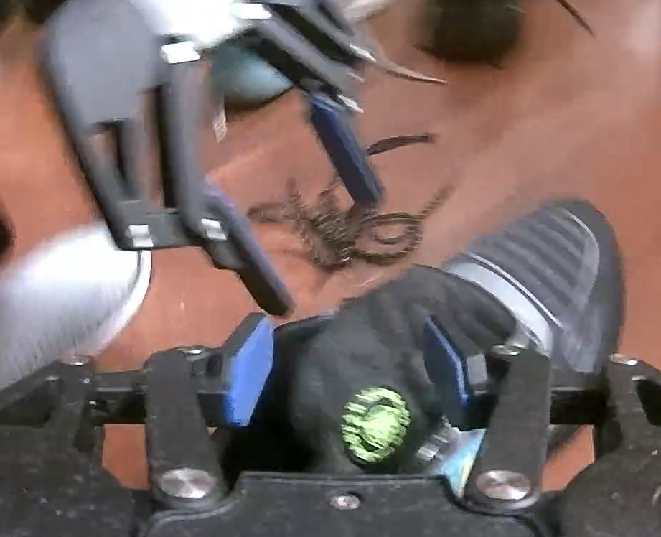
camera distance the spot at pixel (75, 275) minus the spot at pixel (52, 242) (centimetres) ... -7
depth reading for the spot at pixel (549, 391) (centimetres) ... 8
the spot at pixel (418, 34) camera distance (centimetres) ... 47
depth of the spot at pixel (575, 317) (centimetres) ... 21
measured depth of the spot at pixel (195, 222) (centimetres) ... 15
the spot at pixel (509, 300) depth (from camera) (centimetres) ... 21
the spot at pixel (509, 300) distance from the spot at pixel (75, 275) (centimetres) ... 30
